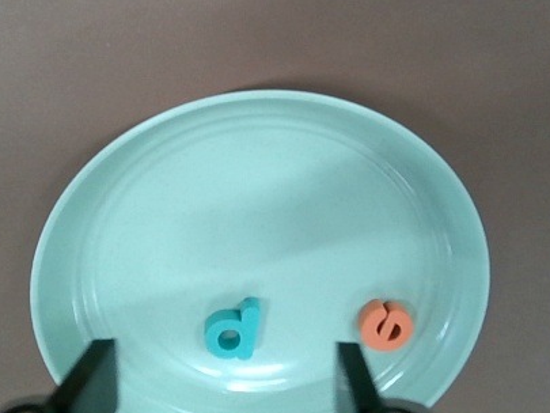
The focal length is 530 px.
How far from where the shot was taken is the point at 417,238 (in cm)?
24.6

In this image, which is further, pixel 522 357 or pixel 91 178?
pixel 522 357

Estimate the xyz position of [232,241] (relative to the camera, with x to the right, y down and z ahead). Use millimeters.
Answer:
(-19, 16, 241)

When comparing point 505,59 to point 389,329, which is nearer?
point 505,59

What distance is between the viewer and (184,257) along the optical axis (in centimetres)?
24.2

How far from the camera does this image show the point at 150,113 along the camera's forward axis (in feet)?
0.709

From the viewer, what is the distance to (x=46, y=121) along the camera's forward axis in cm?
21.4

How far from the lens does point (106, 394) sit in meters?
0.147

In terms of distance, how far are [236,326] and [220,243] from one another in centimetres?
4.2

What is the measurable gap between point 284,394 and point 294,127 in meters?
0.142

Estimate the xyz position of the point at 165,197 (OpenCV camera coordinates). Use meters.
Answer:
(-0.048, -0.004, 0.228)

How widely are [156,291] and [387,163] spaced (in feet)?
0.398

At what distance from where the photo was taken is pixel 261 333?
26.3 cm

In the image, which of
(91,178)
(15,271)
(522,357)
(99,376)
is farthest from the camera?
(522,357)

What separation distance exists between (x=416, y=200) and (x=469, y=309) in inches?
2.25

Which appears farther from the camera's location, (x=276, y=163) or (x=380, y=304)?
(x=380, y=304)

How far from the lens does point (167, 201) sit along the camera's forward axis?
229 mm

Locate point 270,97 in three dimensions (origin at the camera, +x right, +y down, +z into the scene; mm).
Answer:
(-2, -41, 195)

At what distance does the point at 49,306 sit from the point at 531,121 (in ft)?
0.744

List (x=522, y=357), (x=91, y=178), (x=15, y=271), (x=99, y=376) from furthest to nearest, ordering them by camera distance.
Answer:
(x=522, y=357)
(x=15, y=271)
(x=91, y=178)
(x=99, y=376)

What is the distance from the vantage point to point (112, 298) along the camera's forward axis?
247 millimetres

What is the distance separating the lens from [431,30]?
21.0 cm

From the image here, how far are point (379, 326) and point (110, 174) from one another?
146mm
